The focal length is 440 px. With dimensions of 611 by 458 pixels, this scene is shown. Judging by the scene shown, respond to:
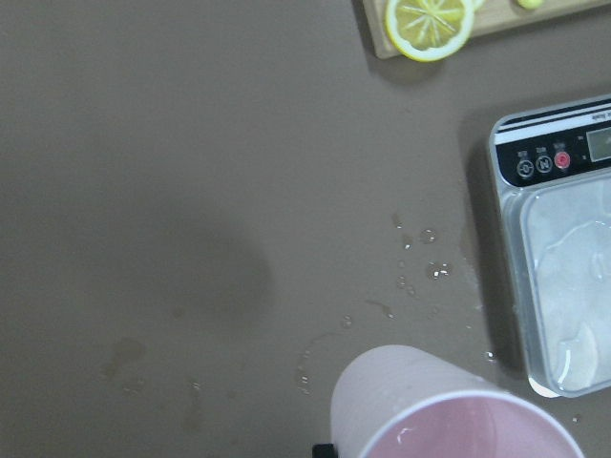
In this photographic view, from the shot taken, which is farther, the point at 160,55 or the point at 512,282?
the point at 512,282

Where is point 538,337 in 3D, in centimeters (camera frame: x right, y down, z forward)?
(15.4, 7.0, 29.4)

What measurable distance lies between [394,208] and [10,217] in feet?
0.811

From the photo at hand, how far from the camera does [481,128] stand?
321 millimetres

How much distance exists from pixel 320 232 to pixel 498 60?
0.594 feet

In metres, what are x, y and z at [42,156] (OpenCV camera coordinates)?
(-0.163, -0.047, 0.274)

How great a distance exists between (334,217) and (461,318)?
0.120 m

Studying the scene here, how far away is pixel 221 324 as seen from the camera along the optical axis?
295 millimetres

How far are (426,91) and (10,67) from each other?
26.9 centimetres

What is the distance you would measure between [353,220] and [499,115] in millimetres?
133

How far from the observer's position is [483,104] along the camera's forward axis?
32.0 cm

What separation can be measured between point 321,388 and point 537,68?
11.07 inches

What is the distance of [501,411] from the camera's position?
19.6cm

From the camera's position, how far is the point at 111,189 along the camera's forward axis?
28.1cm

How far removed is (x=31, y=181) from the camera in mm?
273

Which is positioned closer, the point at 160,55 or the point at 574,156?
the point at 160,55

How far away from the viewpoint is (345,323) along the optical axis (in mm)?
310

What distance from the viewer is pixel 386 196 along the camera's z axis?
31.1 centimetres

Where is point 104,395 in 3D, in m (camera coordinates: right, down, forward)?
(-0.129, 0.105, 0.285)

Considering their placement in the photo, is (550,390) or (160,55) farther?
(550,390)

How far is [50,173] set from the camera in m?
0.275
